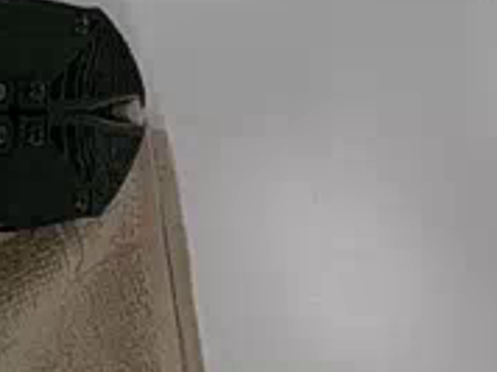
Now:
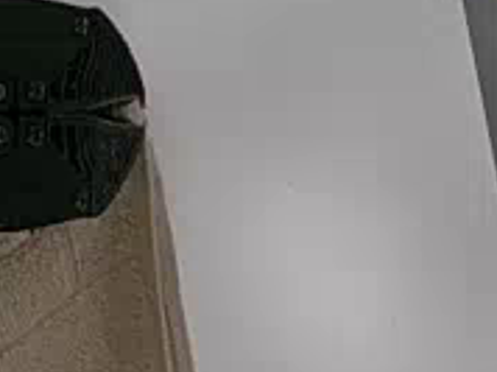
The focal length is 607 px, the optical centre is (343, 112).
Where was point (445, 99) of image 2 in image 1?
[484, 106]
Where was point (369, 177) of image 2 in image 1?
[402, 189]
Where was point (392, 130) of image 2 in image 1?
[428, 139]
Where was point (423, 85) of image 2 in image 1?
[462, 91]
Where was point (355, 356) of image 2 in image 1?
out of view
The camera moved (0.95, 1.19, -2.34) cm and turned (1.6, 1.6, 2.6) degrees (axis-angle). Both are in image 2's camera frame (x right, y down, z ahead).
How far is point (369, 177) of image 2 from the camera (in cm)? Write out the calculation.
Match in image 1: (402, 189)
Lens distortion: small
Corrected for the turn = (402, 189) rotated by (-1.6, -1.6, -2.6) degrees = (389, 204)
Parallax in y = 204 - 177 = 27 px
Pixels from centre = 204 - 112 = 92 px
Depth = (focal length × move down - pixels from centre × move ahead) / parallax = (607 × 1.19 - 92 × (-2.34)) / 27 = (722.33 - (-215.28)) / 27 = 937.61 / 27 = 34.7 cm
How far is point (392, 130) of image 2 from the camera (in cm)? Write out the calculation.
Match in image 1: (428, 139)
Lens distortion: small
Corrected for the turn = (428, 139) rotated by (-1.6, -1.6, -2.6) degrees = (412, 152)
Parallax in y = 152 - 130 = 22 px
Pixels from centre = 152 - 112 = 40 px
Depth = (focal length × move down - pixels from centre × move ahead) / parallax = (607 × 1.19 - 40 × (-2.34)) / 22 = (722.33 - (-93.6)) / 22 = 815.93 / 22 = 37.1 cm
